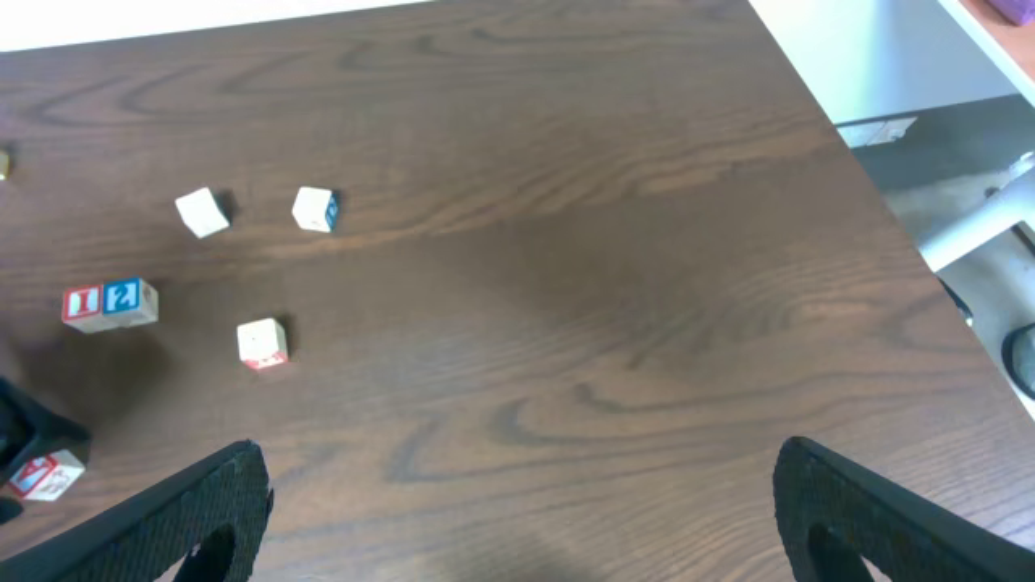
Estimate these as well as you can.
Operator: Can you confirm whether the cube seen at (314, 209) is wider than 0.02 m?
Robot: yes
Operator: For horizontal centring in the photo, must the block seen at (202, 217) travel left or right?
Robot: right
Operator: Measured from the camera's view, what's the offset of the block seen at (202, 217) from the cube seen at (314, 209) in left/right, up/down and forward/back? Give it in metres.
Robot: left 0.102, down 0.009, back 0.009
